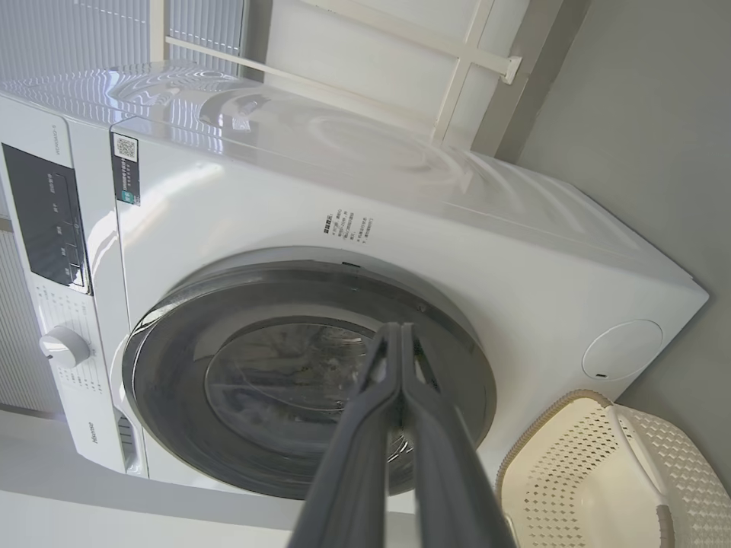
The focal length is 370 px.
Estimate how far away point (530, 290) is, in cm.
41.3
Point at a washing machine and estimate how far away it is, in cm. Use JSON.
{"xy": [435, 250], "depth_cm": 38.3}
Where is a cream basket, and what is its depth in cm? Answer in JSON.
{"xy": [665, 487], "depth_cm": 33.3}
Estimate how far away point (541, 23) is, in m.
0.914
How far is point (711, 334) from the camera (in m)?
0.438
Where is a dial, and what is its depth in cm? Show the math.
Position in the image: (63, 347)
Edges: (50, 330), (80, 363)
Size in the image = √((80 - 50)² + (363 - 330)²) = 45 px
True size ≈ 5.2 cm
Depth = focal length · true size / size in the image = 370 · 5.2 / 45 = 42.8 cm
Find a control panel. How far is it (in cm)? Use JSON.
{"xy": [48, 218], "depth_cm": 35.4}
